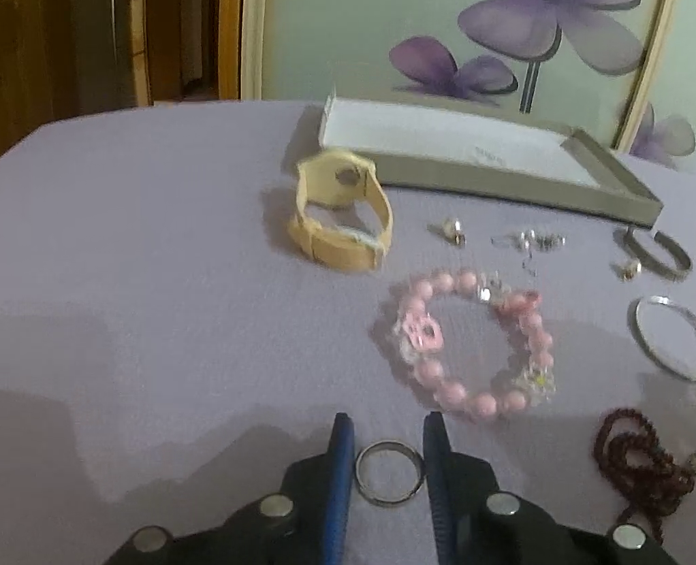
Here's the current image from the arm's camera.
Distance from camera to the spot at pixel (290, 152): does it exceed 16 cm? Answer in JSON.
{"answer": true}
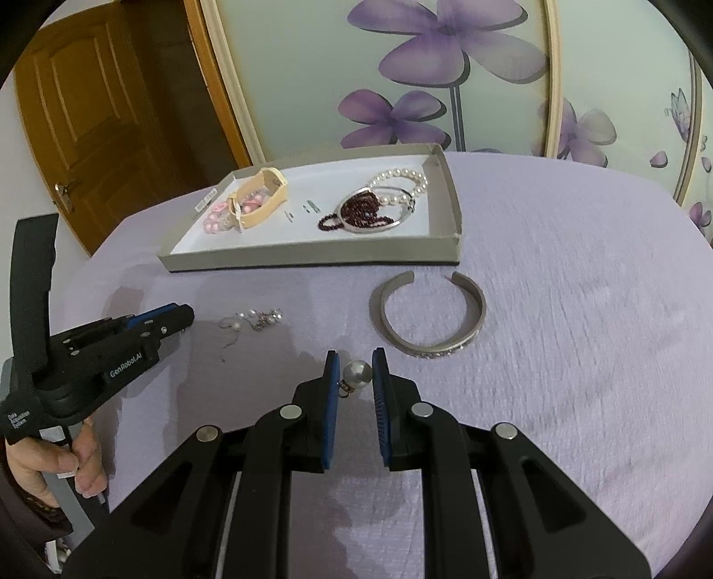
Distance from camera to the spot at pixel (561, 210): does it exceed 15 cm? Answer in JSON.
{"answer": true}
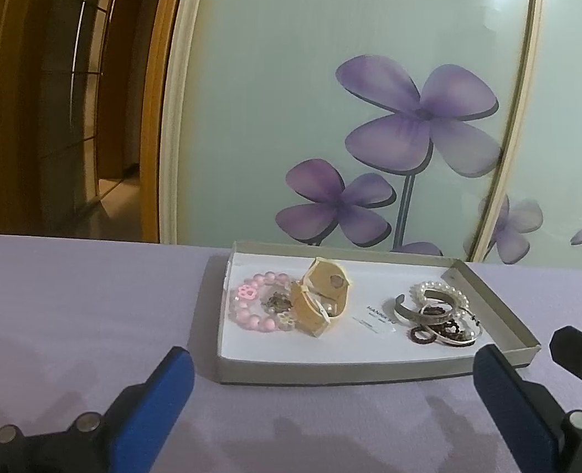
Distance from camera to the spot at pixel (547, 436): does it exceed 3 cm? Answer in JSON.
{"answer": true}
